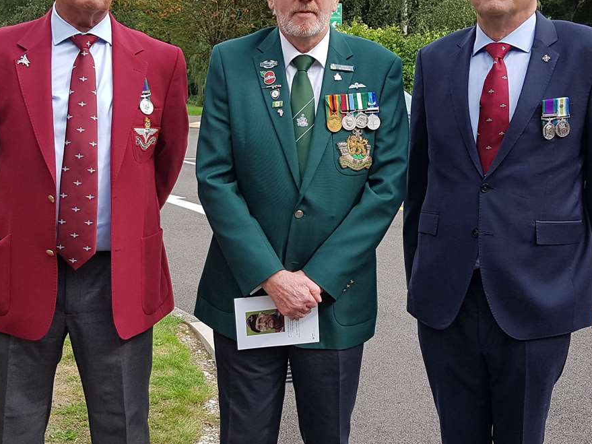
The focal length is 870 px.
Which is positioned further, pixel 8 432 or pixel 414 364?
pixel 414 364

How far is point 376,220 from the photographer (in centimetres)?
286

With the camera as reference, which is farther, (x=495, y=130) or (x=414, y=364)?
(x=414, y=364)

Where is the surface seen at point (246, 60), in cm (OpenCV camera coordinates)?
(-16, -54, 293)

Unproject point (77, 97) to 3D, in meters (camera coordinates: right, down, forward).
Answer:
(-0.71, -0.41, 2.89)

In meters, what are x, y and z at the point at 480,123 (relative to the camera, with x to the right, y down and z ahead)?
(0.60, -0.32, 2.83)

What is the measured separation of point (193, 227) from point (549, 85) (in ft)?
25.8

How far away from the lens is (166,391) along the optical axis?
487cm

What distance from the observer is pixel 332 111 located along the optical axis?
2.85 meters

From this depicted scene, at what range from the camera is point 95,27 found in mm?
2969

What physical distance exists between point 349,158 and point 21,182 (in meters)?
1.08

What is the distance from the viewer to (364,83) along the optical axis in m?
2.88

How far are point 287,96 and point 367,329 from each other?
0.82 metres

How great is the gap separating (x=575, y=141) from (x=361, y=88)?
0.71 metres

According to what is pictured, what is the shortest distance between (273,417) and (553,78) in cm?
144

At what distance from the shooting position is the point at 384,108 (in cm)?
290

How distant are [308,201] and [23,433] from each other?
1269 millimetres

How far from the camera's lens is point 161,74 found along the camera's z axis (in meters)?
3.09

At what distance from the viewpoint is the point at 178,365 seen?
5.36 metres

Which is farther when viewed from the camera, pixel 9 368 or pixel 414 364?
pixel 414 364

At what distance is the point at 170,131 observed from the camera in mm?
3161
